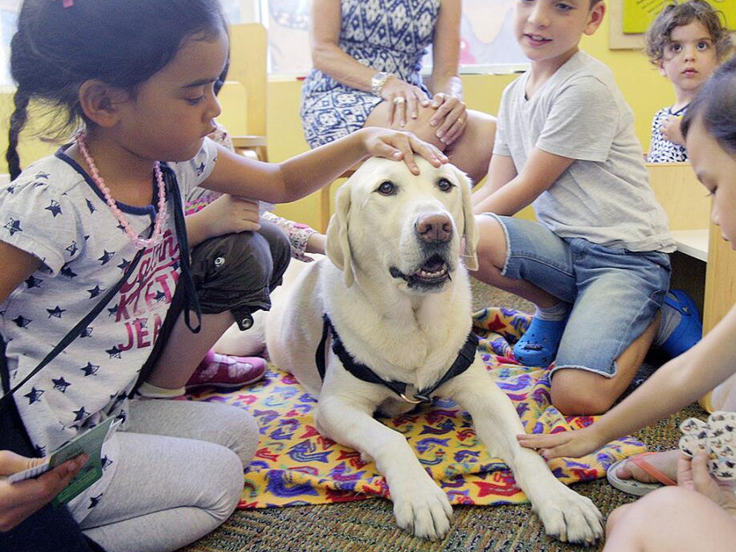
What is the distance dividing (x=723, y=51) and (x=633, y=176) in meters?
1.10

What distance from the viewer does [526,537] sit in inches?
40.9

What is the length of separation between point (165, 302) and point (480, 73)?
8.29ft

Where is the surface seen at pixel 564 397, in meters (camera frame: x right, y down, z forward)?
(0.45, 0.28, 1.52)

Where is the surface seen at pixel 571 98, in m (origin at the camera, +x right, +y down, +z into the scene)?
(0.51, -0.45, 1.66)

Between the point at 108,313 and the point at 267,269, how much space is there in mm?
531

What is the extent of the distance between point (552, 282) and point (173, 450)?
1031 millimetres

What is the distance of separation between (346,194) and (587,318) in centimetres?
67

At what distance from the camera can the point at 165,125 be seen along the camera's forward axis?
2.92ft

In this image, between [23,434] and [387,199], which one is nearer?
[23,434]

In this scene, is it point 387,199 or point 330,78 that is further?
point 330,78

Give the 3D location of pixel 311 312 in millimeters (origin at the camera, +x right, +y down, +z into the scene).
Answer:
(-132, 86, 1651)

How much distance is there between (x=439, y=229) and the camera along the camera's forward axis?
123cm

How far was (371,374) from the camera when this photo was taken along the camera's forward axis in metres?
1.38

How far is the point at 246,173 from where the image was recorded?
1.36m

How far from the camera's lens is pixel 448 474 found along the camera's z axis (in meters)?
1.25

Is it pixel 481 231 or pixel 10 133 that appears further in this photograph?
pixel 481 231

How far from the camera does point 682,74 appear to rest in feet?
7.47

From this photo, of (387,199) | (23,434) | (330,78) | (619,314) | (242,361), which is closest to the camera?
(23,434)

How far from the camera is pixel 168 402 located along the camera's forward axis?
1357 millimetres

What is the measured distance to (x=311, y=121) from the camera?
2250mm

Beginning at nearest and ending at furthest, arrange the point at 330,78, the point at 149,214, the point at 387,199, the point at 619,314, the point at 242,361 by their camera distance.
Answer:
1. the point at 149,214
2. the point at 387,199
3. the point at 619,314
4. the point at 242,361
5. the point at 330,78

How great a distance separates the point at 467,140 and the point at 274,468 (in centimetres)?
119
